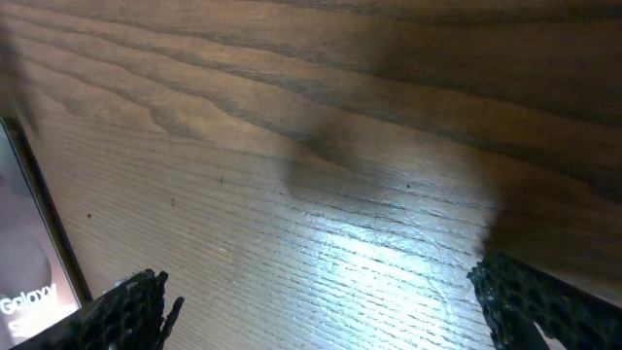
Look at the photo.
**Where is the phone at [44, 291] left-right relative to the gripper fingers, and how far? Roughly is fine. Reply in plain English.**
Taken left-right from the claw, the phone at [44, 291] is located 0.19 m to the left.

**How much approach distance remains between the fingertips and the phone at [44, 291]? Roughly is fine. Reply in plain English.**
The gripper's remaining advance to be level with the phone at [44, 291] is 0.10 m.

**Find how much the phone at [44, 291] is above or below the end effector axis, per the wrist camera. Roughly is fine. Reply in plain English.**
In the wrist view, the vertical jog that puts the tool tip in line with the phone at [44, 291] is 0.10 m down.

